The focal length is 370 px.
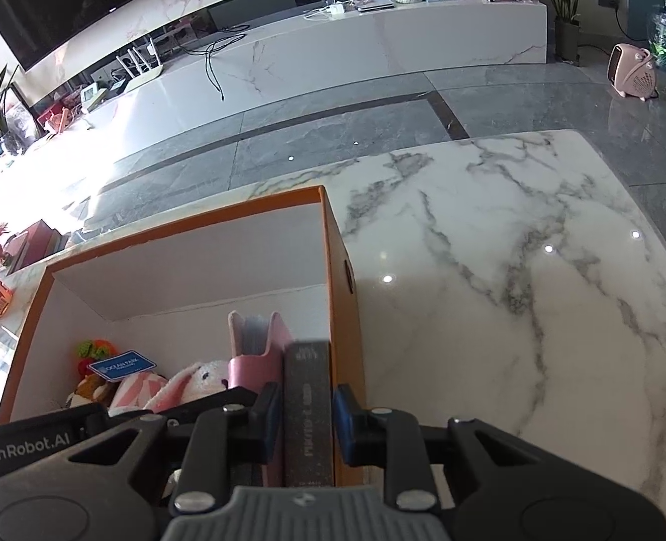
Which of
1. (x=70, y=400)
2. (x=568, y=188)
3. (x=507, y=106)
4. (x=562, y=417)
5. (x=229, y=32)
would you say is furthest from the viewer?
(x=229, y=32)

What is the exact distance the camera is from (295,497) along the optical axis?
0.054 m

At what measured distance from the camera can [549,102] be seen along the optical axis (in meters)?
1.158

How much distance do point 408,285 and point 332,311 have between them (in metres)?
0.165

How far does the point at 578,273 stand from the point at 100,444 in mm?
371

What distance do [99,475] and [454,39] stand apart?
5.586 feet

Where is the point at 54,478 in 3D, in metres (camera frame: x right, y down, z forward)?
(-0.051, 0.037, 0.047)

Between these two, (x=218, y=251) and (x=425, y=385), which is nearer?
(x=425, y=385)

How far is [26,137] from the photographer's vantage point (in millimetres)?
1510

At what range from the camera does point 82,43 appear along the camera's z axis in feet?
4.224

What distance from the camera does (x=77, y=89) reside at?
1484 mm

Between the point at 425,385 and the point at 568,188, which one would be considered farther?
the point at 568,188

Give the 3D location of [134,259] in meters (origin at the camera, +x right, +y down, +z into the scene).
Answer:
(-0.177, -0.013, 0.306)

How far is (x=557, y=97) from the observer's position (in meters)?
1.171

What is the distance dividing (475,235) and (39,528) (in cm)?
37.7

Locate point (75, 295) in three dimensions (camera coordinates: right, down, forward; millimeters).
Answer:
(-277, 22, 339)

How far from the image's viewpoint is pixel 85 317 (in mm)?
349

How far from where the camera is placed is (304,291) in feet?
1.155

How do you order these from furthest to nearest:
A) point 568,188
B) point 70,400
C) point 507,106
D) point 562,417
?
1. point 507,106
2. point 568,188
3. point 70,400
4. point 562,417

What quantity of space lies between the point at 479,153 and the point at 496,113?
923 millimetres

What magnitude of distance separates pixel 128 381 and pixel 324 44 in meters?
1.464

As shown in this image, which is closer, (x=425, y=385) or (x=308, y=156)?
(x=425, y=385)

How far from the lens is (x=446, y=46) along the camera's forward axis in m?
1.335
